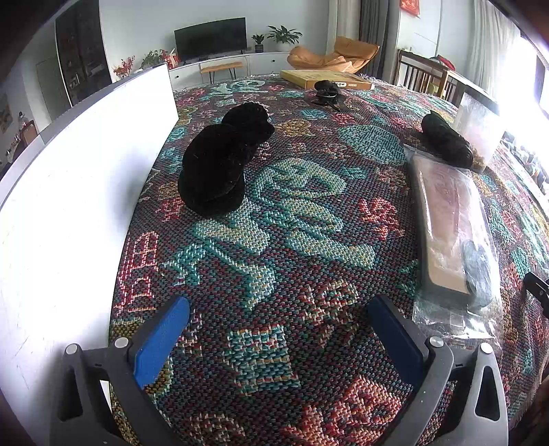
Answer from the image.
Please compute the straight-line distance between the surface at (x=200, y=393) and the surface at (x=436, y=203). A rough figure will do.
Around 213 mm.
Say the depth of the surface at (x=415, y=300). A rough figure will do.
Around 108 mm.
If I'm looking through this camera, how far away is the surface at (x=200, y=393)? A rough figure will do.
Around 80 mm.
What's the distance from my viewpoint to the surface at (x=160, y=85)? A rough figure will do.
Around 188 mm.
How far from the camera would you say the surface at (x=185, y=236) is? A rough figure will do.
Around 137 mm.
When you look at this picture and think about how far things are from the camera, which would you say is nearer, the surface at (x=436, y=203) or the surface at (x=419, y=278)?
The surface at (x=419, y=278).
